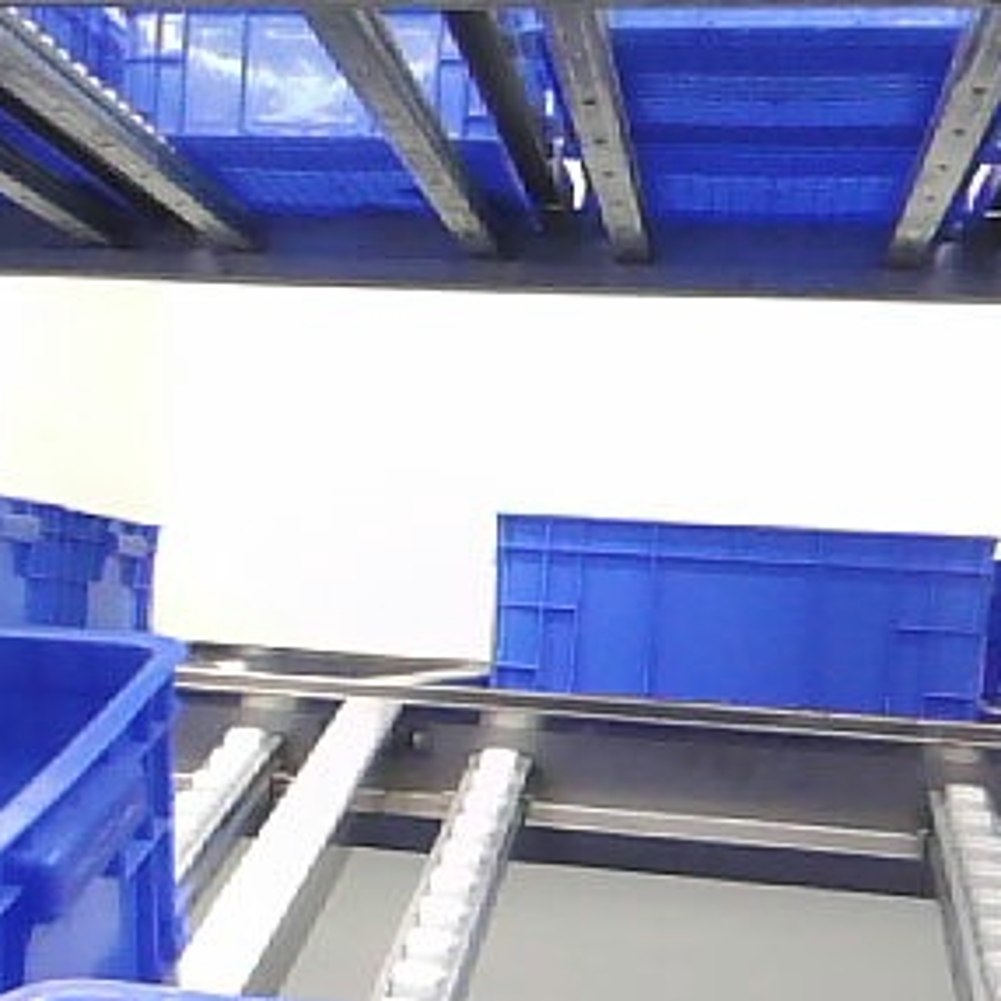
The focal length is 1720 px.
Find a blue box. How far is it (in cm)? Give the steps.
Pixel: (768, 617)
Endpoints: (498, 604), (984, 628)
Span in pixels = √((984 − 498)² + (628 − 604)²) = 487 px
True span ≈ 41.3 cm
Distance = focal length × true span / span in pixels = 1720 × 41.3 / 487 = 145.9 cm
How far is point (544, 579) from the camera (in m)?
1.52
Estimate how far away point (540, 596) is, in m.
1.52
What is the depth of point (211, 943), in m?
0.85
